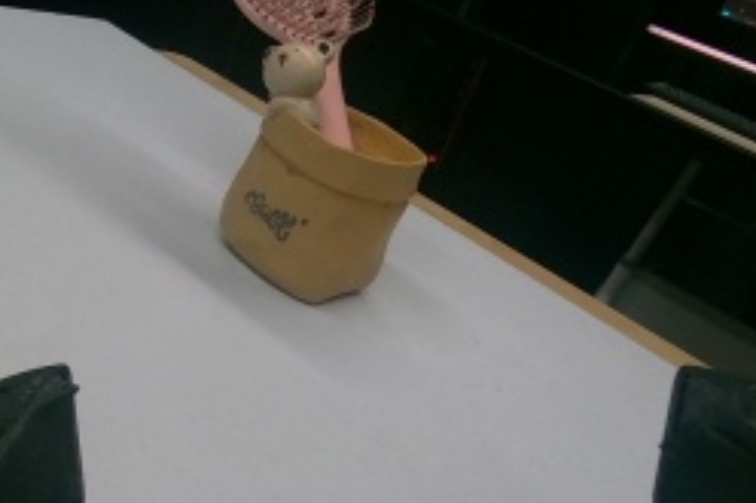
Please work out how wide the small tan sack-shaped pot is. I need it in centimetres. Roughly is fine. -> 8 centimeters
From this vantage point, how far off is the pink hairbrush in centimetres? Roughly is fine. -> 31 centimeters
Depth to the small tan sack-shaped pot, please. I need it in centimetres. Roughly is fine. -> 29 centimeters
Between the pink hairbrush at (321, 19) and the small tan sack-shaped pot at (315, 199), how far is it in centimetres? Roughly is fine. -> 9 centimeters
